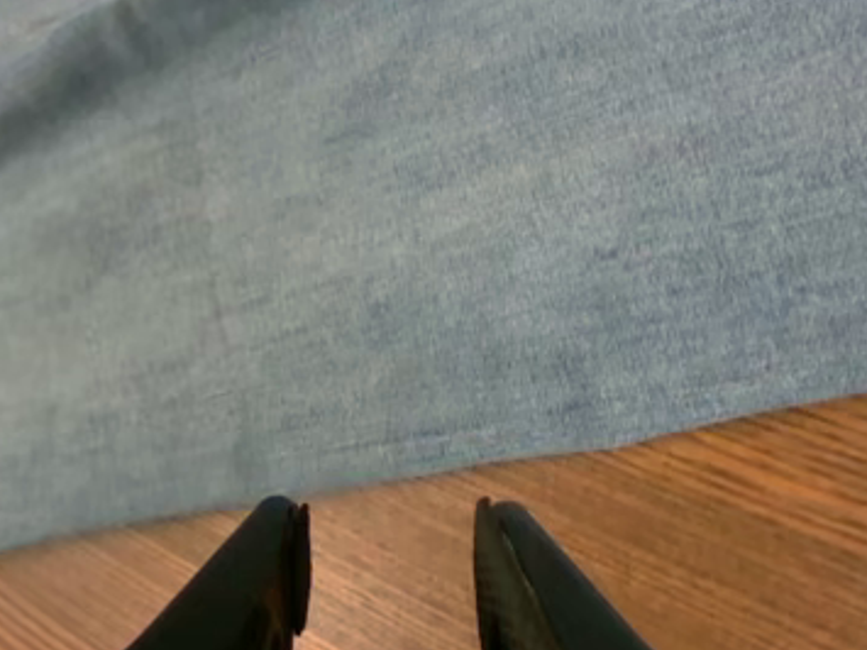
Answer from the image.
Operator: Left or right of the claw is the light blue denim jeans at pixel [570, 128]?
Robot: right
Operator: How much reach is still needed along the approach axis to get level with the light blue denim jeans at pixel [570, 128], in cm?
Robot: 12.2 cm
